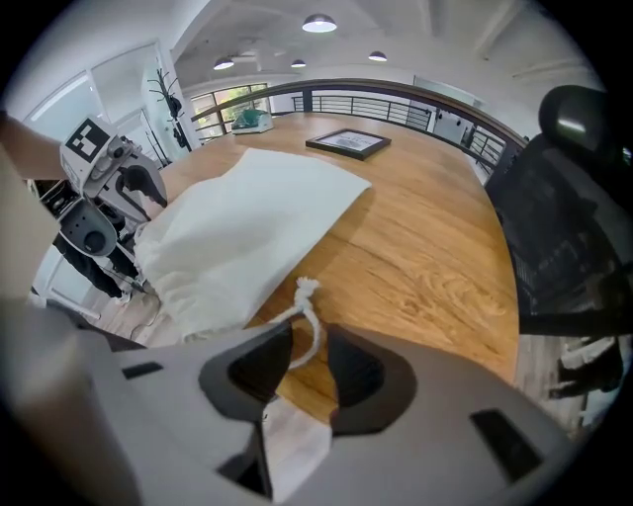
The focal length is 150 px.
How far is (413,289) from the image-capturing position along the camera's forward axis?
0.395 ft

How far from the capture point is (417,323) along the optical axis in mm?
103

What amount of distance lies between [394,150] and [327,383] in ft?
1.55

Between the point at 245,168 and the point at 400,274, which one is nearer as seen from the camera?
the point at 400,274

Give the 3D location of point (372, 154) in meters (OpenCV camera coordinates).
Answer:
(0.143, -0.224, 0.287)

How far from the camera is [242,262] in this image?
0.427 ft

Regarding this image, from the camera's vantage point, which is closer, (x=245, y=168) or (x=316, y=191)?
(x=316, y=191)

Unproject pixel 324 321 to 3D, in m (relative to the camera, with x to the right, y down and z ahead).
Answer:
(0.013, 0.054, 0.112)

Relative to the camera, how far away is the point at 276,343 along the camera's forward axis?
8.2 centimetres

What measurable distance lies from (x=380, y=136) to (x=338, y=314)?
19.43 inches

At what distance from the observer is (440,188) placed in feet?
0.71

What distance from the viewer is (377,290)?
124mm

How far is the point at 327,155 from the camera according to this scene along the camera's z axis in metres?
0.29

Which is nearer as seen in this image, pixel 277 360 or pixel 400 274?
pixel 277 360

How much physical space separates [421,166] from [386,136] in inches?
8.99

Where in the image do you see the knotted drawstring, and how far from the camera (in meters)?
[307,292], 0.123 meters

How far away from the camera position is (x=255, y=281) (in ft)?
0.40

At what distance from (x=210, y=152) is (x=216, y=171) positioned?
0.741 feet
